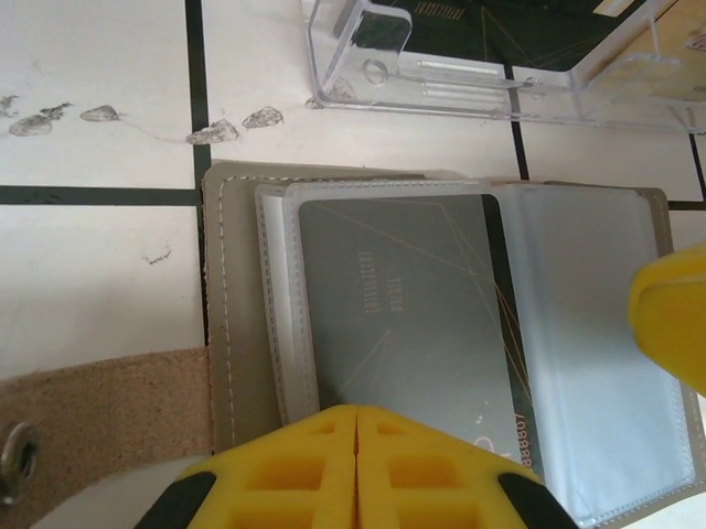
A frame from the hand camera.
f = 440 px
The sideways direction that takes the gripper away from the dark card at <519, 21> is left.
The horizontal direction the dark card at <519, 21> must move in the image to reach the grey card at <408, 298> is left.
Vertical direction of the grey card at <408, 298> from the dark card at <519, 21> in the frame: down
